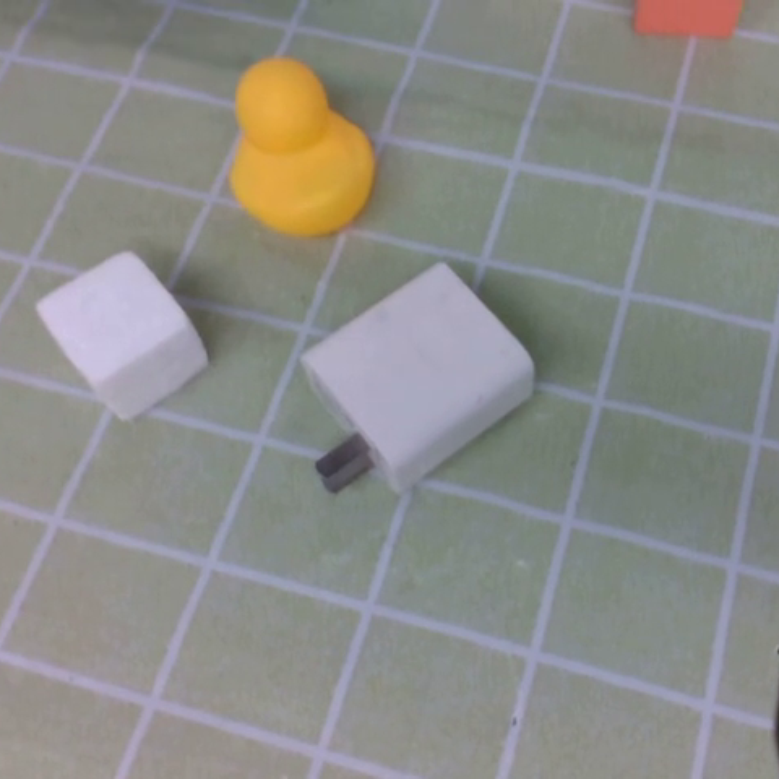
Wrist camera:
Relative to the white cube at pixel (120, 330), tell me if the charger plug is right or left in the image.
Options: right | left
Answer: right
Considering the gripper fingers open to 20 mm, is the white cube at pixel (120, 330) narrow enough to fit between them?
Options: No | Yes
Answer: No
